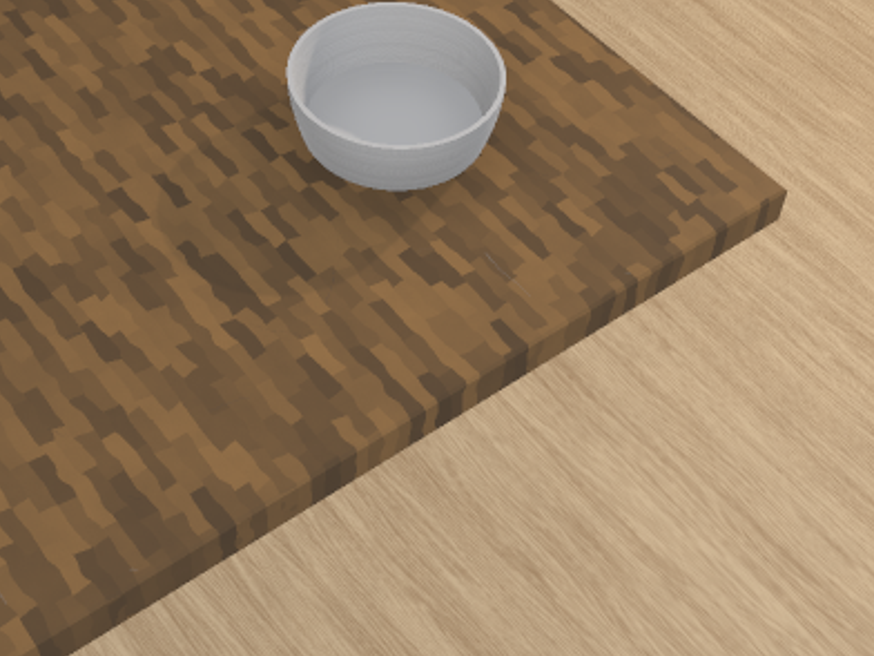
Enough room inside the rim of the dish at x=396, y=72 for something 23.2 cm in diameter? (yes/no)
No.

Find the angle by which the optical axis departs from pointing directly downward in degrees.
39

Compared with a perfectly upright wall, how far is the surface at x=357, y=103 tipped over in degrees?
90

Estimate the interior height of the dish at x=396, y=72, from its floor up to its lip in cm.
4.1

